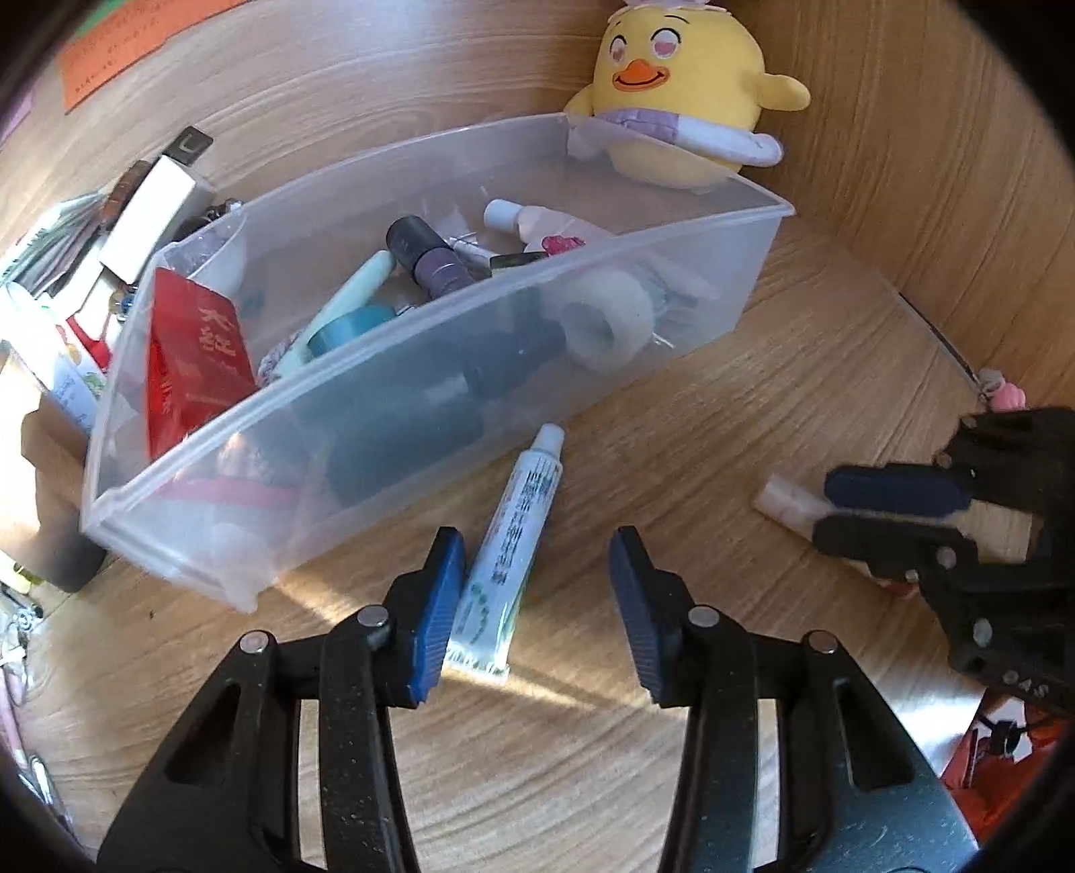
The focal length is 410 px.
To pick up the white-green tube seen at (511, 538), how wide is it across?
Around 16 millimetres, I'd say.
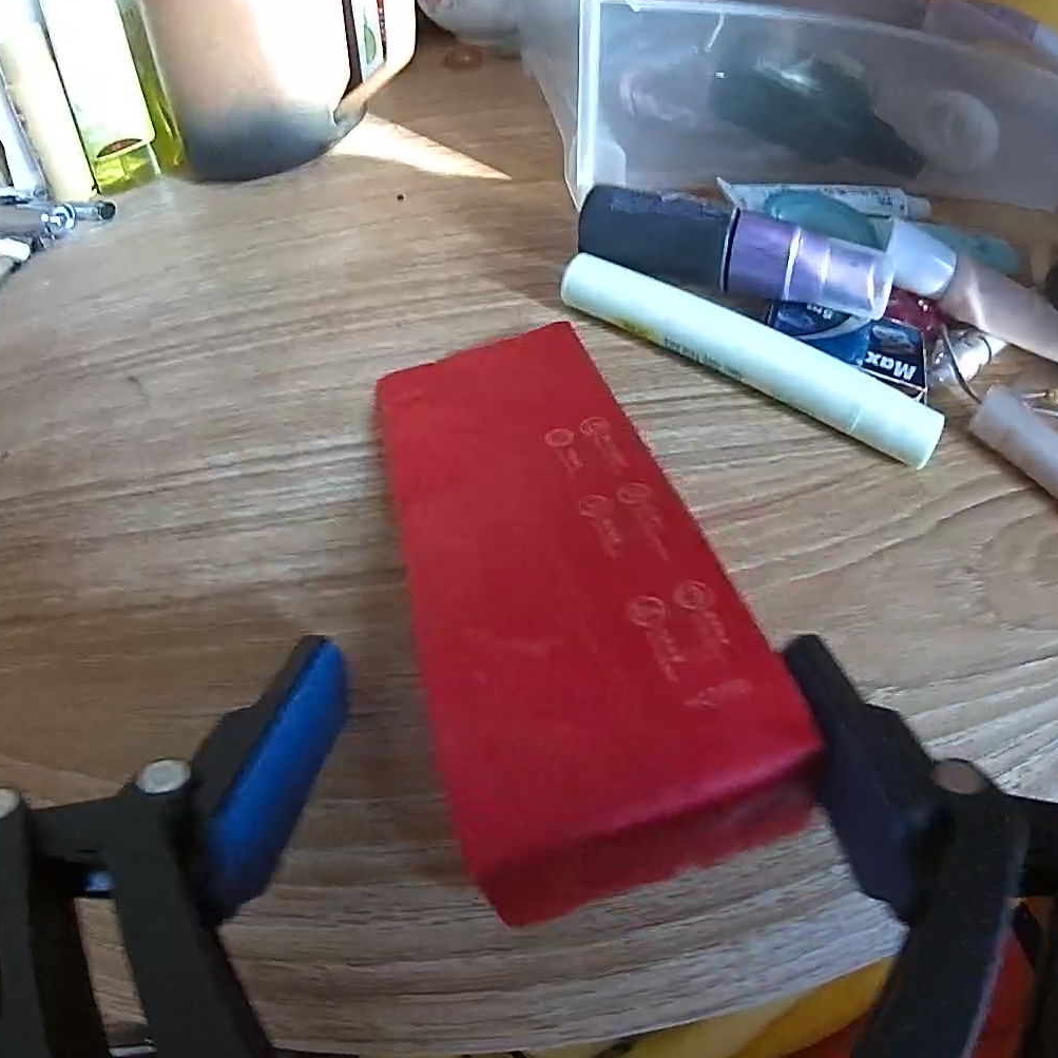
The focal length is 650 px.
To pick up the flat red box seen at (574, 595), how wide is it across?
Around 51 millimetres, I'd say.
